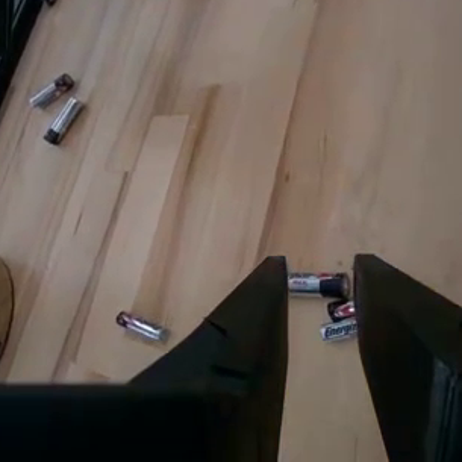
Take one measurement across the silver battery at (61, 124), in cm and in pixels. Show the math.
Real size ≈ 4.6 cm
Opposite edges: (50, 141), (77, 101)
Size in the image = sqrt((77 - 50)^2 + (141 - 101)^2) = 48 px
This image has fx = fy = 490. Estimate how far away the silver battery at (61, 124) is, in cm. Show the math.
Depth = focal length * real size / size in the image = 490 * 4.6 / 48 = 47.0 cm
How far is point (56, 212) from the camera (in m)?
0.435
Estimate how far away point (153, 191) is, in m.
0.384
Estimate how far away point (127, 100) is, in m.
0.438
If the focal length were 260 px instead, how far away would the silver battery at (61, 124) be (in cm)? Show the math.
Depth = focal length * real size / size in the image = 260 * 4.6 / 48 = 24.9 cm
